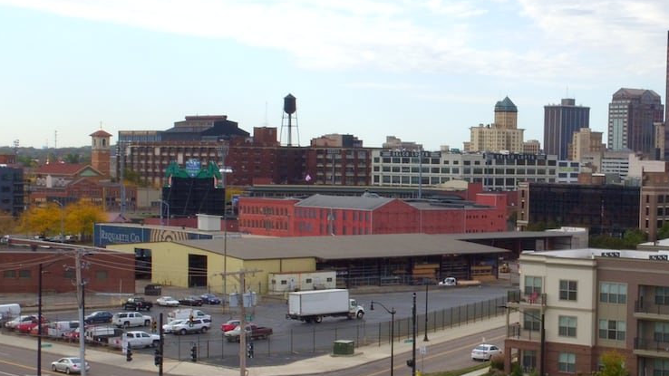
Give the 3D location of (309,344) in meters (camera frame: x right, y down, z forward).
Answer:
(-1.61, 10.34, 78.68)

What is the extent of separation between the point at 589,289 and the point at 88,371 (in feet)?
92.5

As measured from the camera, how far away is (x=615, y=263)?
64.5 meters

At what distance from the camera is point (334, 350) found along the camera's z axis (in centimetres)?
7368

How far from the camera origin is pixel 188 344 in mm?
78661

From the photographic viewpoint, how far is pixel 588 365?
64.4 metres

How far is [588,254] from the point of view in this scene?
6764 cm

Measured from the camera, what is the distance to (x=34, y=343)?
77.8 metres

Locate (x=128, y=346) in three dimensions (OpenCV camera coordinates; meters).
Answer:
(-12.25, 9.55, 72.63)

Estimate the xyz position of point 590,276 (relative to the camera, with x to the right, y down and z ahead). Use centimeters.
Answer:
(1415, 490, 6497)

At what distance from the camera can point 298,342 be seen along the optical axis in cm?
7995

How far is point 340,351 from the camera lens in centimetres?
7364

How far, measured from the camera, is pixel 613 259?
6479 centimetres
